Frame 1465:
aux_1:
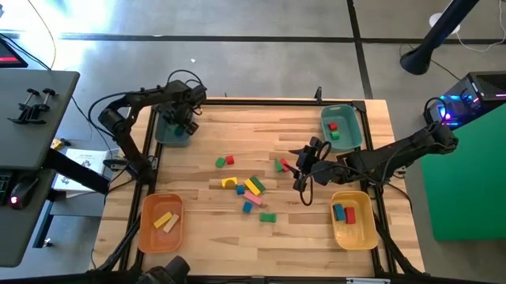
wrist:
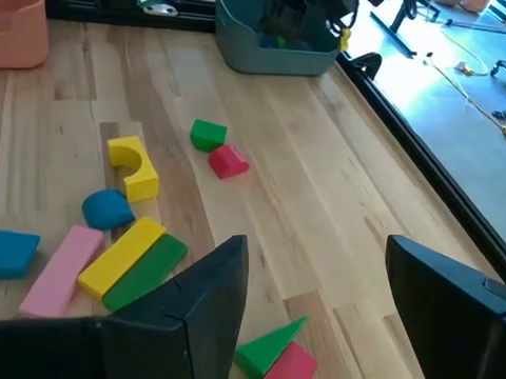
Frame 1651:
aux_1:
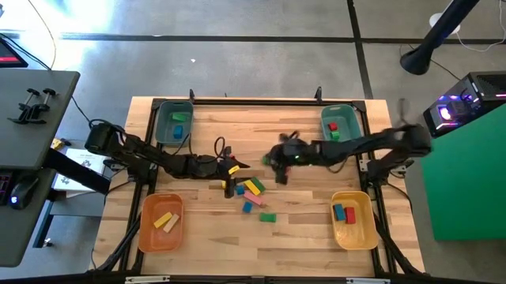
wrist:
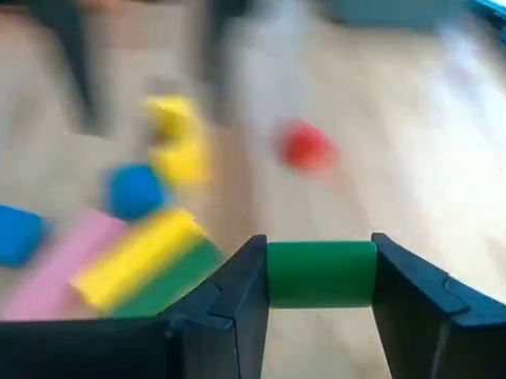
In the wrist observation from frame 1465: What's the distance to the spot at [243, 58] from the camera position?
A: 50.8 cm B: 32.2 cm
A
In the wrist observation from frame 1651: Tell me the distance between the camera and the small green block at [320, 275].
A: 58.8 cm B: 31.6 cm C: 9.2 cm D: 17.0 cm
C
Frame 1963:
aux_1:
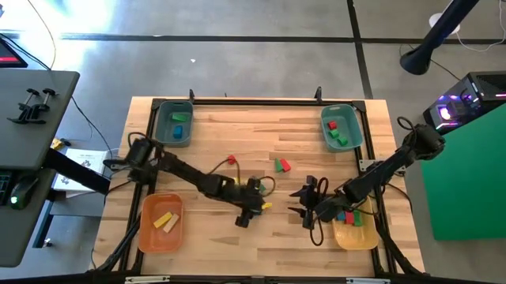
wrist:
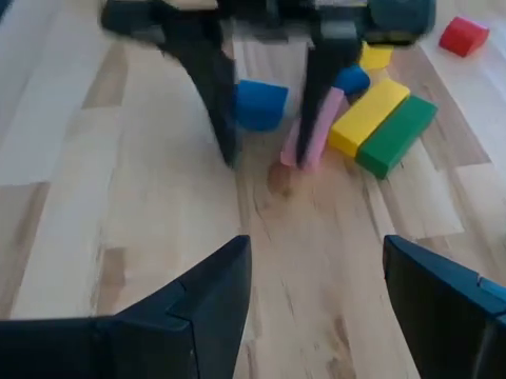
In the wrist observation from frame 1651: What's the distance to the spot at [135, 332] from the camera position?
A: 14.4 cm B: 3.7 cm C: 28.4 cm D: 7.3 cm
B
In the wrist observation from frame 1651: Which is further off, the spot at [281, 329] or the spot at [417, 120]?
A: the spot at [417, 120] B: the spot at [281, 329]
A
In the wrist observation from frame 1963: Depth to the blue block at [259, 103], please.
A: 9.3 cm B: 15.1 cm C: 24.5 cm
C
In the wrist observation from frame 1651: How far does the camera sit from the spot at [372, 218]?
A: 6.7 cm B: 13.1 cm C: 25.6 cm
C
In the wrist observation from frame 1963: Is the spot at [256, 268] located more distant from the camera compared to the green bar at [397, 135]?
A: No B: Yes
A
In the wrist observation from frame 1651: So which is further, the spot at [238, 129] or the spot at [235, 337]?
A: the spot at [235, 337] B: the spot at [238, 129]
B
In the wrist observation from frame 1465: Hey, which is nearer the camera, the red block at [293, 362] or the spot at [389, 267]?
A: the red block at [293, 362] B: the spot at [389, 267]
B
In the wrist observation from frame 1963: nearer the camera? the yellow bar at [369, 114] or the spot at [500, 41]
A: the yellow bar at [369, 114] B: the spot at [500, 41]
A
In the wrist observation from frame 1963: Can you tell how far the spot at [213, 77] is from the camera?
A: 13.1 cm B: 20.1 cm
B
